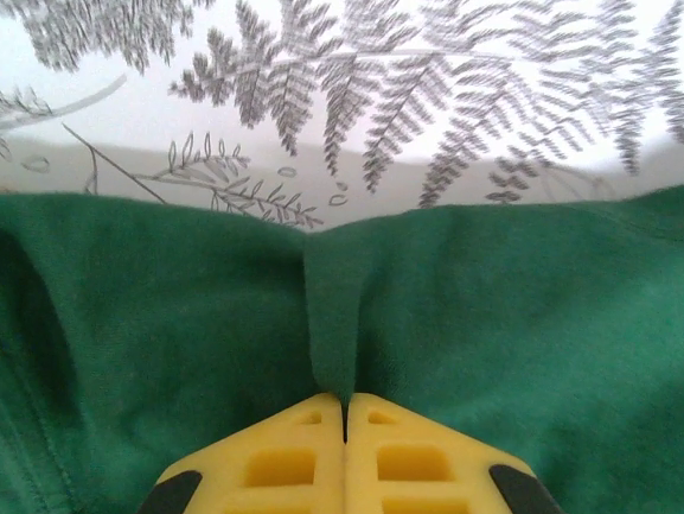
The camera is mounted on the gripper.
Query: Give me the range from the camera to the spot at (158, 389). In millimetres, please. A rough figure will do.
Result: 121 millimeters
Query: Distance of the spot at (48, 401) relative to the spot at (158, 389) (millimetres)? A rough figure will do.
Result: 32 millimeters
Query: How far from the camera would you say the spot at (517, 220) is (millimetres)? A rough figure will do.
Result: 132 millimeters
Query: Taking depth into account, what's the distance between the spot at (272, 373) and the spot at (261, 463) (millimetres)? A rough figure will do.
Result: 52 millimeters
